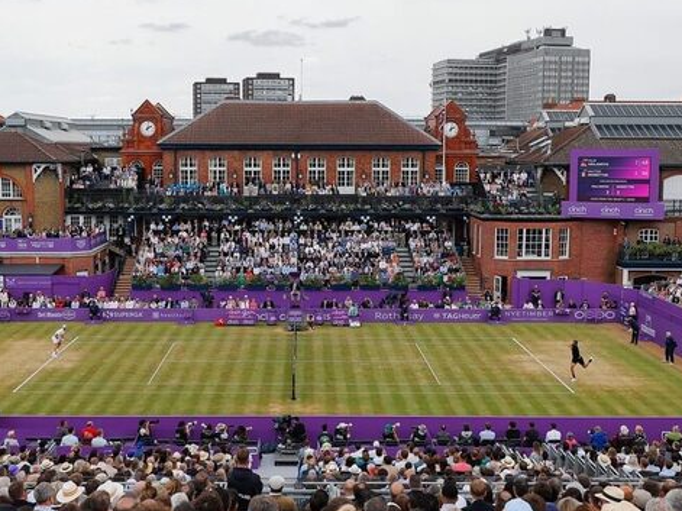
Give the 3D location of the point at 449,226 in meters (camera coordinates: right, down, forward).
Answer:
(6.84, -1.84, 58.69)

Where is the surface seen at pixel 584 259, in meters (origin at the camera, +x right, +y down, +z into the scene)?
(13.42, 0.23, 51.65)

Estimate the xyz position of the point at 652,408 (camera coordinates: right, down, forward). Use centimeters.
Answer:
(992, 490, 2997)

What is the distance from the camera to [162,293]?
47997 millimetres

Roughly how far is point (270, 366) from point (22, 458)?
52.4 ft

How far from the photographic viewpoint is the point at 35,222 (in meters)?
55.9

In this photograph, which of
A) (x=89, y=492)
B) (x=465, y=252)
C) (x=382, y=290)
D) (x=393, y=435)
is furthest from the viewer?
(x=465, y=252)

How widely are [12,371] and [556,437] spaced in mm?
20749

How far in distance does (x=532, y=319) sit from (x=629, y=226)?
33.0 feet

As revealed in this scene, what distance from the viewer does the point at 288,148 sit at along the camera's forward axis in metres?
61.3

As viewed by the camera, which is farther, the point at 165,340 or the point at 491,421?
the point at 165,340

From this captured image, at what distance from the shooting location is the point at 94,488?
13064mm

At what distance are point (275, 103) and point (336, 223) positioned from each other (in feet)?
39.5

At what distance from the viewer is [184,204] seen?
5660 cm

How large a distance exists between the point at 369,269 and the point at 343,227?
22.0ft

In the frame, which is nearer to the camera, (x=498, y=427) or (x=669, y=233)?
(x=498, y=427)

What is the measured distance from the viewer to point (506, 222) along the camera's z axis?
170 ft

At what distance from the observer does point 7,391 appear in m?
31.1

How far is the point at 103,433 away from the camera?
82.2 ft

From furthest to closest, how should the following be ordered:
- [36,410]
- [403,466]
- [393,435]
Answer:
1. [36,410]
2. [393,435]
3. [403,466]

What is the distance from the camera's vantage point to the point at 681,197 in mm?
55663

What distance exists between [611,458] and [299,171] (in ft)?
141

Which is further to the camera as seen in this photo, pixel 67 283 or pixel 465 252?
pixel 465 252
